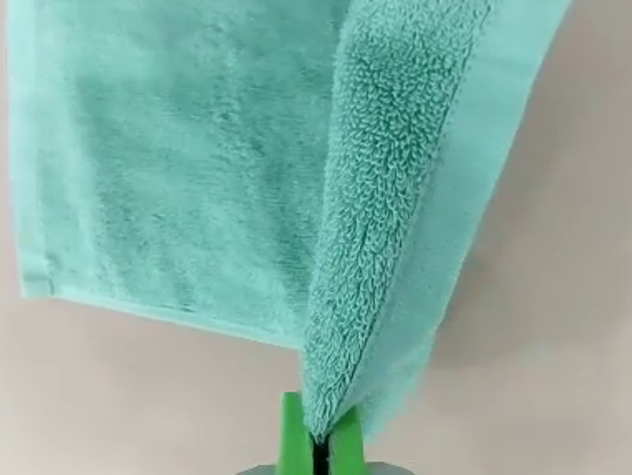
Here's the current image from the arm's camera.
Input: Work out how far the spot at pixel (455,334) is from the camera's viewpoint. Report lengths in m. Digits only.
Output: 0.244
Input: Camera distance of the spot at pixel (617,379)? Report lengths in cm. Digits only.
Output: 23.2
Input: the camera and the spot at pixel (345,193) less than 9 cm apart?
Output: No
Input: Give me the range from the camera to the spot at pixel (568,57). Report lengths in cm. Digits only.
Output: 20.2
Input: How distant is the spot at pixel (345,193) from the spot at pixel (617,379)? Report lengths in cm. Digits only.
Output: 17.2
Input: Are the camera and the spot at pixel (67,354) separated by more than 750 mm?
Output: No
